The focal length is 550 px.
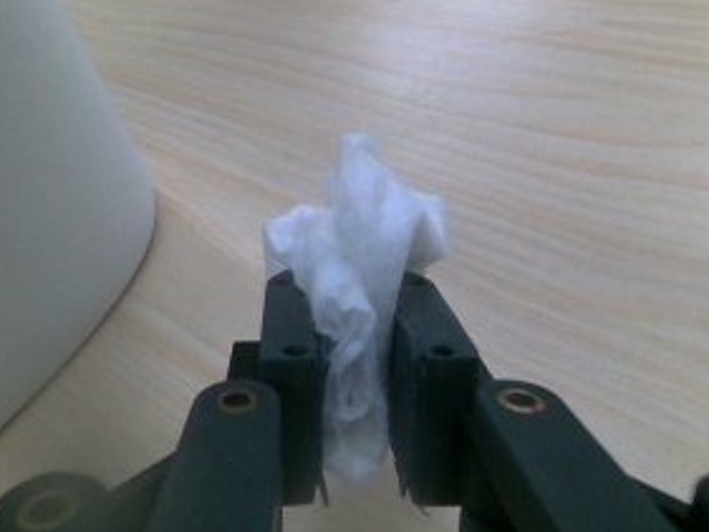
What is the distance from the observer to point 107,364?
0.165m

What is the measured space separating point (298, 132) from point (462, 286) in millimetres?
98

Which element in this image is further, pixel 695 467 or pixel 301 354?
pixel 695 467

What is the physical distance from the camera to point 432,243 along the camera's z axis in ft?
0.348

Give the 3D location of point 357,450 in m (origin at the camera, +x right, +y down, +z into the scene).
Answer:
(0.000, 0.030, 0.090)

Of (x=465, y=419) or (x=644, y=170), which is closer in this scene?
(x=465, y=419)

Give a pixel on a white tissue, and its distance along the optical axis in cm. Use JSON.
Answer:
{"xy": [357, 248], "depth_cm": 9.5}

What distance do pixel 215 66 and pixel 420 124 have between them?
112mm

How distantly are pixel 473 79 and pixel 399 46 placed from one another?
0.138ft

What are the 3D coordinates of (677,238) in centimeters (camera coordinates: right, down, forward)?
(9.2, -0.8, 16.7)

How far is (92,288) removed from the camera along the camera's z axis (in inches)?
6.48

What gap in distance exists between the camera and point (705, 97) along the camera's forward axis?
0.201 meters

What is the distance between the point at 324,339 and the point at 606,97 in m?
0.169

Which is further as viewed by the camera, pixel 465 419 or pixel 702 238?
pixel 702 238

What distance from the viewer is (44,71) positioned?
13.3 centimetres

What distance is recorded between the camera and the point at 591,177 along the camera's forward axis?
18.6 cm

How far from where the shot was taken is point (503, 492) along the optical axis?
6.3 cm

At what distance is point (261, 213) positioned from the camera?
0.196 m
